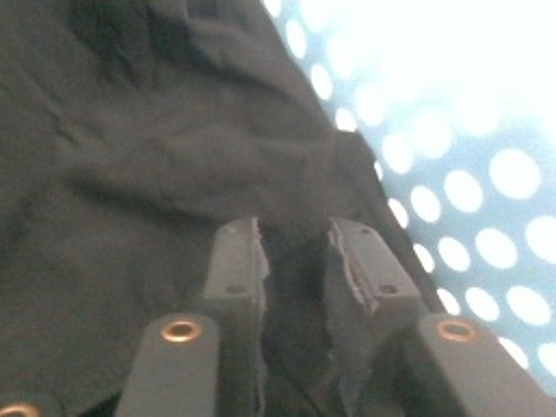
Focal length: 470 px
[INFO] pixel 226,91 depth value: 14.6 centimeters
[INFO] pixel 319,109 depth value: 14.5 centimeters
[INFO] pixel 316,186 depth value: 13.5 centimeters
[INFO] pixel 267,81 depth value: 14.4 centimeters
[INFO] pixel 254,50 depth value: 14.5 centimeters
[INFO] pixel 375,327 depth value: 7.8 centimeters
